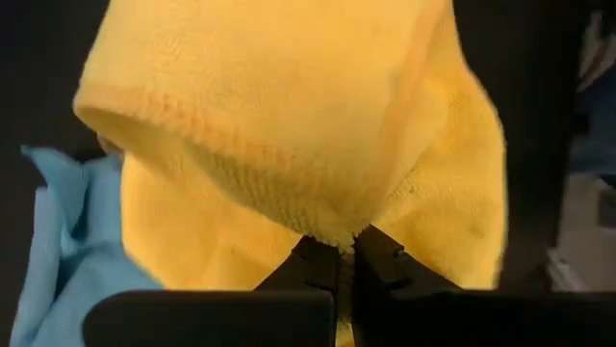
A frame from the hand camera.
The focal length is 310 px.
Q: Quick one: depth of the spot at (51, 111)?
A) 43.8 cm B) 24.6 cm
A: B
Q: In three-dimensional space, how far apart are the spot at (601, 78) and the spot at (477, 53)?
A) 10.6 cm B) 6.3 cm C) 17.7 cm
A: C
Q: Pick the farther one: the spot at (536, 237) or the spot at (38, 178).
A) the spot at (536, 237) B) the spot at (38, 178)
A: A
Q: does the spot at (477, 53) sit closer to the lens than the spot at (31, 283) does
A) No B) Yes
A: A
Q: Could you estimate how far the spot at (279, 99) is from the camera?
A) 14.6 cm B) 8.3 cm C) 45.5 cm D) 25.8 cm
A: B
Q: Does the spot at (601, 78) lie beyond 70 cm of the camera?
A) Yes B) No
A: B
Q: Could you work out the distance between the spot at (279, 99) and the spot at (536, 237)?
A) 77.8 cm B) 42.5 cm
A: B
